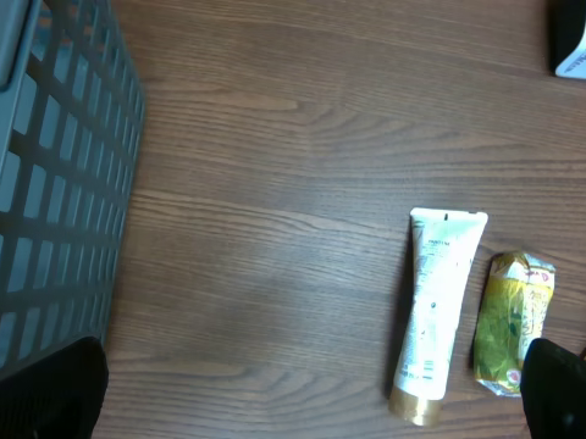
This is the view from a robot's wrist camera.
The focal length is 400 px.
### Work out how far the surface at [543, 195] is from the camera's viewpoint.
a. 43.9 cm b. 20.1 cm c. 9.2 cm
a

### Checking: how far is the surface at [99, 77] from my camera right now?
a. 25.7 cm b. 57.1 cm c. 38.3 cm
a

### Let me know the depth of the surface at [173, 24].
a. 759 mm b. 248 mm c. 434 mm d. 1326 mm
c

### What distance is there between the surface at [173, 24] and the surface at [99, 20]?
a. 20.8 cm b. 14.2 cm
a

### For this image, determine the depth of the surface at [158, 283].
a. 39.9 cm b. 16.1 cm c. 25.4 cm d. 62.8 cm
a

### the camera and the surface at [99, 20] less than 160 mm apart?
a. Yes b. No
b

